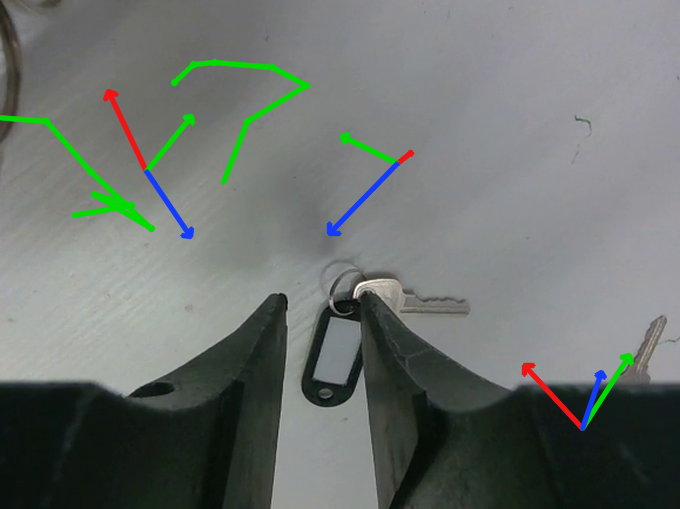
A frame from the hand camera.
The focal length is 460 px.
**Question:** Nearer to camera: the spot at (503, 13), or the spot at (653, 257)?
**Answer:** The spot at (503, 13) sits closer.

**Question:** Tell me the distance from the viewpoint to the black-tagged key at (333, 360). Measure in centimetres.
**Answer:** Roughly 18.2 cm from the viewpoint.

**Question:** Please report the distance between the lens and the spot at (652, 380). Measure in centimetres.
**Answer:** That's 24.2 cm.

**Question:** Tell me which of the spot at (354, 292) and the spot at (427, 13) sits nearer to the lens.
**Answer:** I'd say the spot at (427, 13).

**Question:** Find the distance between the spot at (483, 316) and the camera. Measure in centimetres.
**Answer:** It's roughly 19.3 cm from the lens.

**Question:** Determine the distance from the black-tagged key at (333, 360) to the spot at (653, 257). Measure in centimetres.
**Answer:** Best guess: 15.1 cm.

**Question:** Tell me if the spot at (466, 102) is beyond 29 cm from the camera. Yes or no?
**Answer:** No.

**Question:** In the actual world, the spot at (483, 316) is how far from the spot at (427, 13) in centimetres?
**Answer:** 11.8 cm or so.

